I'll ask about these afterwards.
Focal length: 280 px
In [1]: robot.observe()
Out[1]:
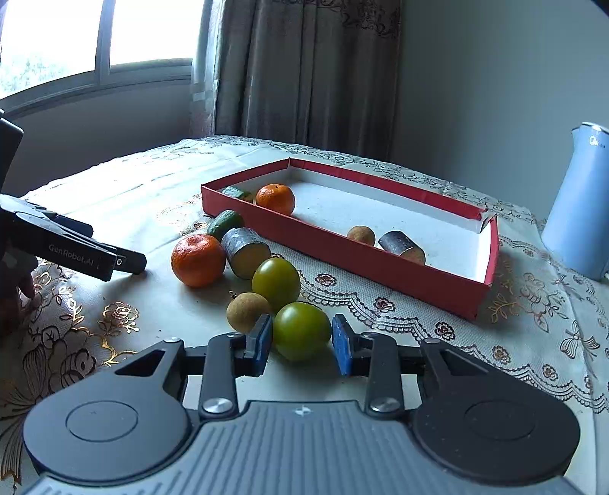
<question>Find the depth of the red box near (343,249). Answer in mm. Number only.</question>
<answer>235</answer>
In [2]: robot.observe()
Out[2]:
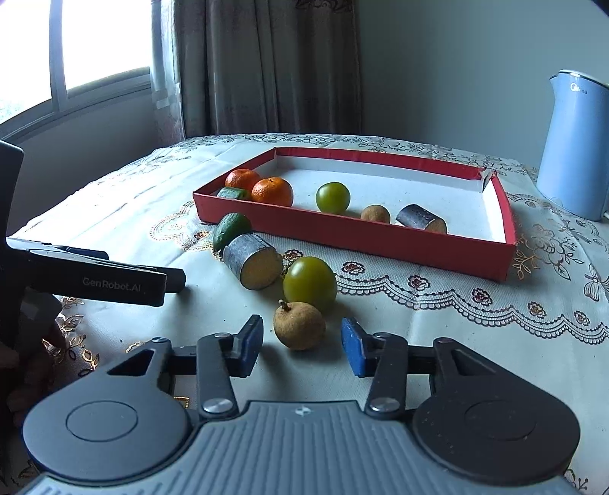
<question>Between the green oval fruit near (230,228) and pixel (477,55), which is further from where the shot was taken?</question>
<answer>pixel (477,55)</answer>
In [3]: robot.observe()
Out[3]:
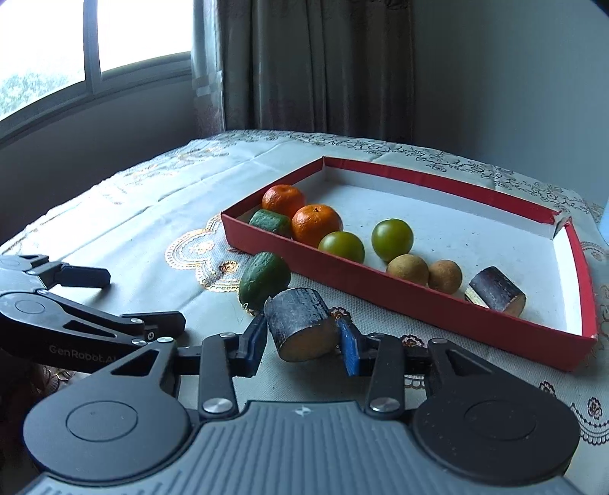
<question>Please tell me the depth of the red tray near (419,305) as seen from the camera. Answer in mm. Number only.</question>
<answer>166</answer>
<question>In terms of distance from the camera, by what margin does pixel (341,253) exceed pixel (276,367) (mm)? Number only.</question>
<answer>40</answer>
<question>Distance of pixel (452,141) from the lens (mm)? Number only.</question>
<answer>1015</answer>
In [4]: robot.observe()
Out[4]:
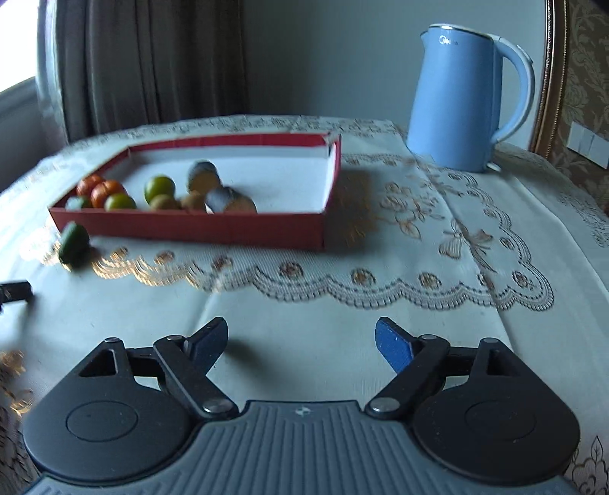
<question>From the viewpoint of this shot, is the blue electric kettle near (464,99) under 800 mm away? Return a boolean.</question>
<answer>True</answer>
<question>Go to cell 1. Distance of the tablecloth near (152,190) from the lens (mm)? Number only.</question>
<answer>388</answer>
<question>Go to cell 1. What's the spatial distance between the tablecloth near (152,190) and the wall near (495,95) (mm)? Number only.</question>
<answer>1178</answer>
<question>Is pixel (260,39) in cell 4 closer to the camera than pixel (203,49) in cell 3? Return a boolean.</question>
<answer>False</answer>
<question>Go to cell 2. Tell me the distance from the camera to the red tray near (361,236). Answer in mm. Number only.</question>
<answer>224</answer>
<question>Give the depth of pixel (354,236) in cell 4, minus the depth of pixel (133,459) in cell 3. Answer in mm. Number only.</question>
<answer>206</answer>
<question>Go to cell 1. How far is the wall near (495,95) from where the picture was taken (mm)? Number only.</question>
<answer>787</answer>
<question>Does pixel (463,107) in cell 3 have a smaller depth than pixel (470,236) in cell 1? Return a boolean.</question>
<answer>False</answer>
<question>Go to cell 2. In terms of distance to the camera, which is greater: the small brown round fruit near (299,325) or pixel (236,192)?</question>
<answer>pixel (236,192)</answer>
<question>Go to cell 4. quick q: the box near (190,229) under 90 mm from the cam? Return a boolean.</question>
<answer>False</answer>
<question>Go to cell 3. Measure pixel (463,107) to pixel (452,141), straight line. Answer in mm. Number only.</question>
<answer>159</answer>
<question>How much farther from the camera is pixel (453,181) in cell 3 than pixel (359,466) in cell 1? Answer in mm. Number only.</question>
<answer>245</answer>
